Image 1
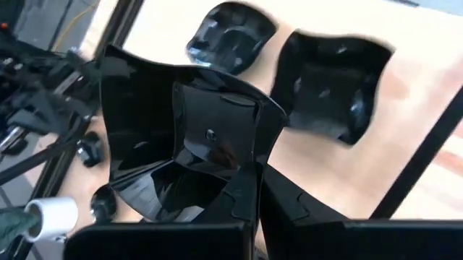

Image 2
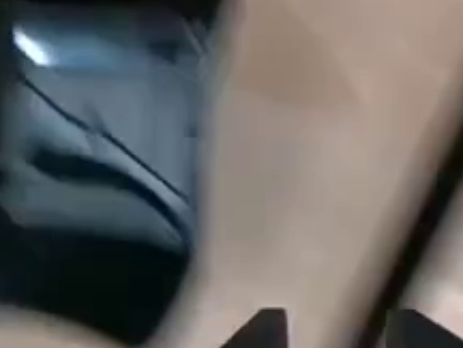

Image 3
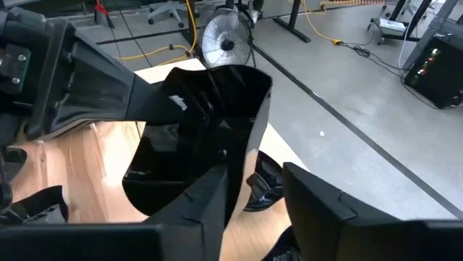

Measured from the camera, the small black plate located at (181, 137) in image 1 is 14 cm away.
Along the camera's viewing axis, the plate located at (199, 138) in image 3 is 16 cm out.
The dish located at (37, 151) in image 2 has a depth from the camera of 16 cm.
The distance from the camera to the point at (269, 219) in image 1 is 8 cm.
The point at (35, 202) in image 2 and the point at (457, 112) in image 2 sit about 10 cm from each other.
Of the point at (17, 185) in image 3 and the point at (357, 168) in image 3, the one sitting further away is the point at (357, 168) in image 3.
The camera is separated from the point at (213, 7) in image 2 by 17 cm.
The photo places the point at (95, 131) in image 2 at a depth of 16 cm.
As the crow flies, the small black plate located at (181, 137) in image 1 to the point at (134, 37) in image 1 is 29 cm.
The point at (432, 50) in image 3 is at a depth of 213 cm.
